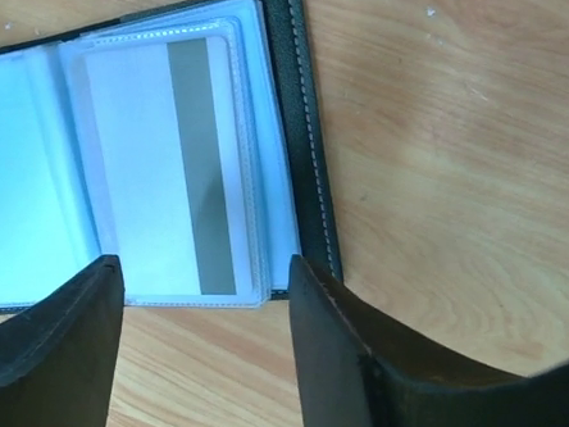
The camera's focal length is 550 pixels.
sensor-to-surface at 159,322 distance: 0.212 meters
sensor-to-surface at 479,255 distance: 0.186 meters
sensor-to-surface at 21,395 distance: 0.065 meters
